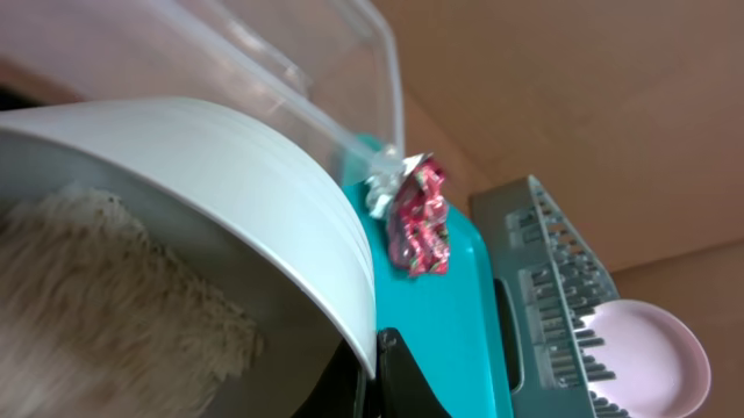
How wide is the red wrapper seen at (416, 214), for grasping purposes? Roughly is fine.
6 cm.
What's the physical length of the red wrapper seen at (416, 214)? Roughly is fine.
11 cm.
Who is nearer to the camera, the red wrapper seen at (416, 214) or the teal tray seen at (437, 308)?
The red wrapper.
